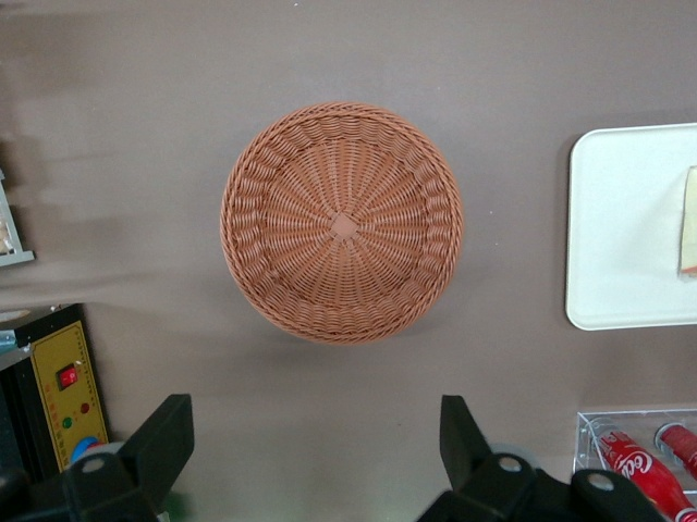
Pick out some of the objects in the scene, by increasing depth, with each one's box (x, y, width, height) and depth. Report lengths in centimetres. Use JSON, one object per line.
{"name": "black and yellow machine", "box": [0, 304, 109, 178], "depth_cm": 51.6}
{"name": "red Coca-Cola bottle", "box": [590, 418, 107, 104], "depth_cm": 53.2}
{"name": "white rectangular tray", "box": [566, 124, 131, 206], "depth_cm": 54.5}
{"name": "round wicker basket", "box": [221, 102, 243, 242], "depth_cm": 55.1}
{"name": "clear plastic bin", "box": [573, 409, 124, 95], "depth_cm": 60.6}

